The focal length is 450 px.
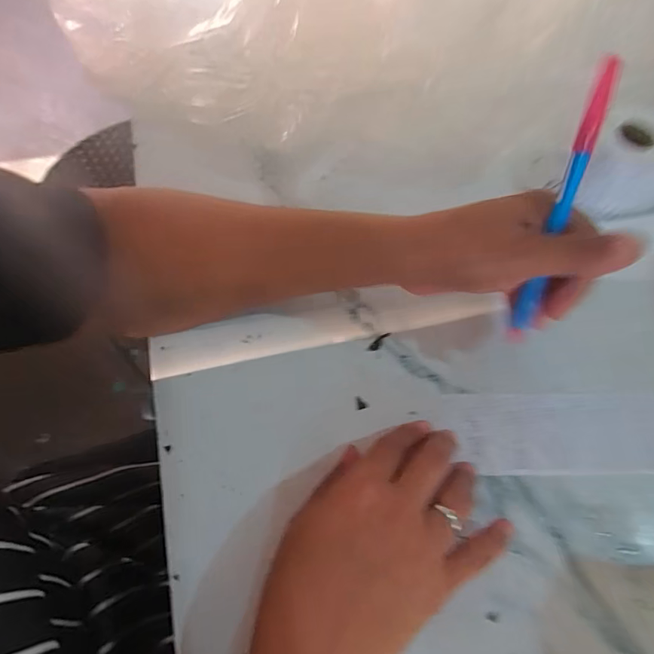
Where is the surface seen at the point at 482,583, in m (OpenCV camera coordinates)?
(0.088, 0.145, 0.254)

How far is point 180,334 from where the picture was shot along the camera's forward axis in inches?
12.51

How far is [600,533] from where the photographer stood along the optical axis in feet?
0.854

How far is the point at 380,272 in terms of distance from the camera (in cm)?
26.6

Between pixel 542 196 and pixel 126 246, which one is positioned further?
pixel 126 246

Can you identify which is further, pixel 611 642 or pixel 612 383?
pixel 612 383

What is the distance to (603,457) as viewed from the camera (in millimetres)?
282

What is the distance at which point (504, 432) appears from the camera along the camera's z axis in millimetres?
286

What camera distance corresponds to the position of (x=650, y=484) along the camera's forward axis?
0.905 feet

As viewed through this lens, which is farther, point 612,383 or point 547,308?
point 612,383

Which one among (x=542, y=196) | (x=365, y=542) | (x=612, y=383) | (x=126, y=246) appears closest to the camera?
(x=365, y=542)

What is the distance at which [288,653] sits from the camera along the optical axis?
0.634 feet

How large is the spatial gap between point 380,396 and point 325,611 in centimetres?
13.2

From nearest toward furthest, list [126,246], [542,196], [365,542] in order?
[365,542] < [542,196] < [126,246]

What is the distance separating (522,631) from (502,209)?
22.6cm

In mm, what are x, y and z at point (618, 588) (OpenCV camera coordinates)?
(161, 145, 249)

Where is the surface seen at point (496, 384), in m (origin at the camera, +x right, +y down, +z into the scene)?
(0.114, 0.039, 0.301)

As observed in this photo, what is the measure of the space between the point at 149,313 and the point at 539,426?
257mm

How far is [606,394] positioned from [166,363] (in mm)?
300

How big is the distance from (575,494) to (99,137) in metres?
0.678

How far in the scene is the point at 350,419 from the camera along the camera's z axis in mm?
293

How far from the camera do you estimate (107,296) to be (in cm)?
27.1

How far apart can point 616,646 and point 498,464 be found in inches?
4.12
